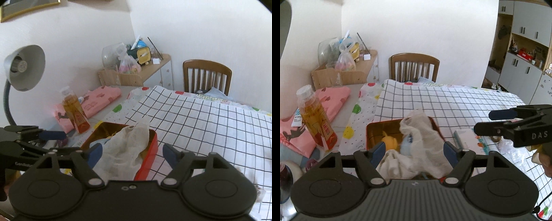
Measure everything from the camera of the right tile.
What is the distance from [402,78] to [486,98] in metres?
0.881

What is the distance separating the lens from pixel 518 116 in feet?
0.552

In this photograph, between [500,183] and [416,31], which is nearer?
[500,183]

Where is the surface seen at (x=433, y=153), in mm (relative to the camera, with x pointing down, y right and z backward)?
(78, 37, -236)

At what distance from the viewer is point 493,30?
102.6cm

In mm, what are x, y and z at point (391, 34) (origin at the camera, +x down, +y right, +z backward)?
(-720, -210, -989)

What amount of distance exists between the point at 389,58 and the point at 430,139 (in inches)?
42.34

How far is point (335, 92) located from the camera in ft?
1.583

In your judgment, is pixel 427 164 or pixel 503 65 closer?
pixel 427 164

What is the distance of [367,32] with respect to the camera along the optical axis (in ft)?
3.058

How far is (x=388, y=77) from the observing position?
1.259 m

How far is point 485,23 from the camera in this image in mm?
971

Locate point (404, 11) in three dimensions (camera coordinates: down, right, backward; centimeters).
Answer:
(-90.3, -9.0, -86.4)

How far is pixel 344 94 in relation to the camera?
1.555ft

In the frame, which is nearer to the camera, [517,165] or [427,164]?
[427,164]

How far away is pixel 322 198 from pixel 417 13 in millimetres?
1271

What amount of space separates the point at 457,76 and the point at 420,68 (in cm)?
46.4

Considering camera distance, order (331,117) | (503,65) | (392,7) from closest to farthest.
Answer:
1. (331,117)
2. (392,7)
3. (503,65)

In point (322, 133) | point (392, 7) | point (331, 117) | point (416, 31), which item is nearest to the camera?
point (322, 133)

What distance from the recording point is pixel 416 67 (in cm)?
116.6

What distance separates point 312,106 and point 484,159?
0.328 metres

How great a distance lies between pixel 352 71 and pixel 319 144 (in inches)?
16.84

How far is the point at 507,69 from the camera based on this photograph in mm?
2042
